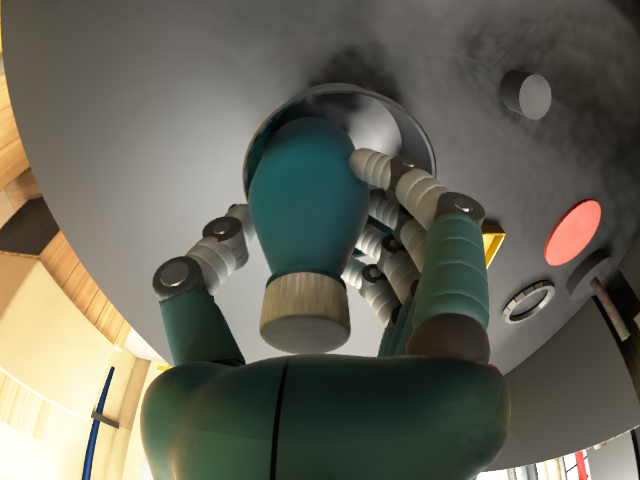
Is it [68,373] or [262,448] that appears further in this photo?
[68,373]

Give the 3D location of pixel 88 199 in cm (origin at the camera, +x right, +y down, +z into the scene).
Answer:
(-27.3, -4.8, 21.5)

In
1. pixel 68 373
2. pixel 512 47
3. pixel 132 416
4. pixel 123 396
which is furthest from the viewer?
pixel 123 396

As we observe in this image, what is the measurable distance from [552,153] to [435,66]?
0.530 feet

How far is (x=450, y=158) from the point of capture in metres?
0.194

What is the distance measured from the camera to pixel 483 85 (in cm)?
14.9

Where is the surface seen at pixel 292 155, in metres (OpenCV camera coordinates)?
(-0.012, -0.038, 0.112)

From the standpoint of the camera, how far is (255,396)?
31 millimetres

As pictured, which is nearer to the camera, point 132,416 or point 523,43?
point 523,43

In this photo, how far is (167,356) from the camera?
495 millimetres

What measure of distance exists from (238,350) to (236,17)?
0.198m

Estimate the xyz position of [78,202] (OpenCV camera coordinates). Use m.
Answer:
(-0.298, -0.046, 0.217)

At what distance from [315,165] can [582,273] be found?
49.6 cm

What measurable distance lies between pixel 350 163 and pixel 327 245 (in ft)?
0.148

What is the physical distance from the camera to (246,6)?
0.119 metres

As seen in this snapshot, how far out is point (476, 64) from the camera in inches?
5.48

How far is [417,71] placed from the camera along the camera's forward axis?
5.90 inches

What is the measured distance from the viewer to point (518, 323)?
40.0 cm

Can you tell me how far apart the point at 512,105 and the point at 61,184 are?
0.475 meters

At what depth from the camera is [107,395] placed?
7.297 ft

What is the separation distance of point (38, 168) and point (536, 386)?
1.196m

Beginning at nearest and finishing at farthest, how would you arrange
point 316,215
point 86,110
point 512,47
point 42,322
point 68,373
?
point 316,215 → point 512,47 → point 86,110 → point 42,322 → point 68,373

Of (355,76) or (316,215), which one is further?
(355,76)
